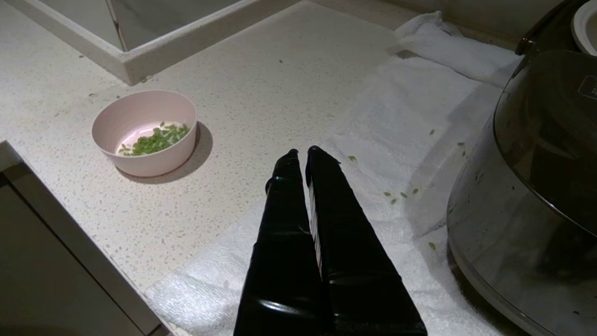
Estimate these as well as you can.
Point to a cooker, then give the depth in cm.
<553, 197>, 19.3 centimeters
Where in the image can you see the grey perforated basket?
This photo doesn't show any grey perforated basket.
